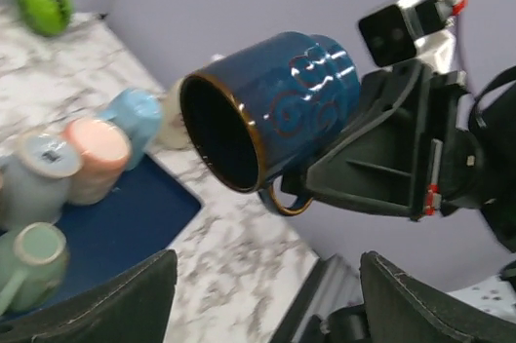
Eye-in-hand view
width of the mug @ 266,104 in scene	7.8 centimeters
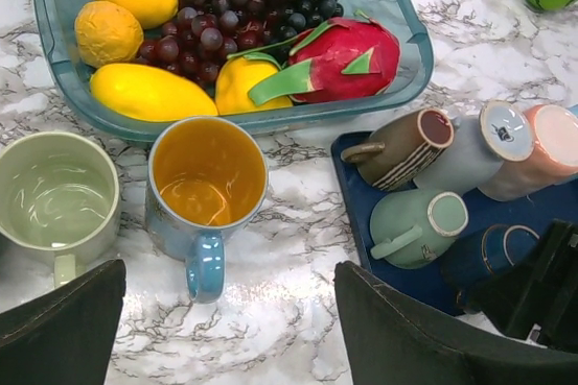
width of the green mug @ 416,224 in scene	8.6 centimeters
